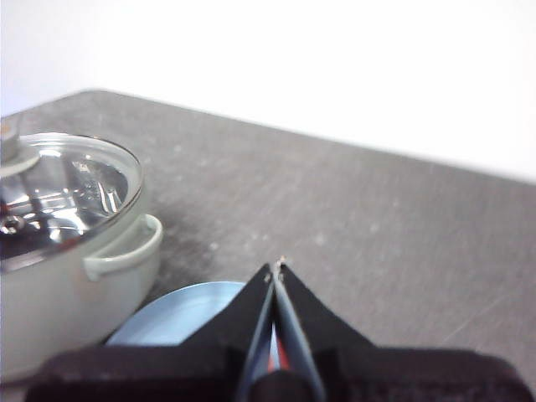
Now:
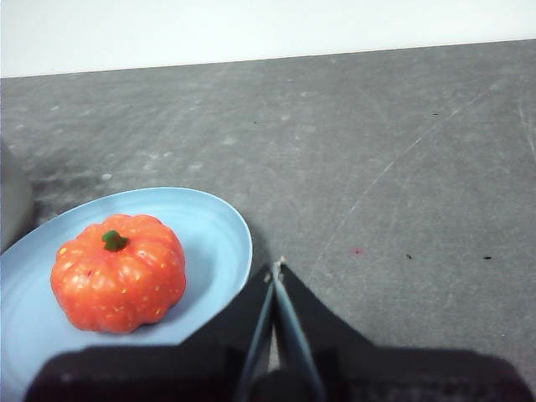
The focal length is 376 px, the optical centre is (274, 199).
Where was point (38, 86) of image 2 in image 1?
[165, 117]
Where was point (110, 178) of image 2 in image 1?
[216, 249]
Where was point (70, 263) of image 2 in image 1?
hidden
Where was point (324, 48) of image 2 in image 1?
[425, 153]
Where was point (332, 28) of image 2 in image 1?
[438, 138]
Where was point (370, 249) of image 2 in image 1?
out of view
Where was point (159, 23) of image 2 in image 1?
[281, 91]
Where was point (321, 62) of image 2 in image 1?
[418, 168]
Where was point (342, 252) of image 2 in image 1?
out of view
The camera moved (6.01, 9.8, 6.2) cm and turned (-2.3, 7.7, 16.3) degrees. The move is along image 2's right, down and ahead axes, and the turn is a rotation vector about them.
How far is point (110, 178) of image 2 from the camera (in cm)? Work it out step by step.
In image 1: (216, 249)
Lens distortion: small
Without the rotation = (216, 249) rotated by (2.3, -7.7, -16.3) degrees = (179, 257)
Disparity in y = 257 - 178 = 79 px
Pixels from centre = 257 - 199 = 58 px
Depth = (focal length * move down - pixels from centre * move ahead) / disparity = (376 * 9.8 - 58 * 6.2) / 79 = (3684.8 - 359.6) / 79 = 3325.2 / 79 = 42.1 cm
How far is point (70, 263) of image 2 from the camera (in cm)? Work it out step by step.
In image 1: hidden, so can't triangulate
Estimated depth ~ 23.0 cm
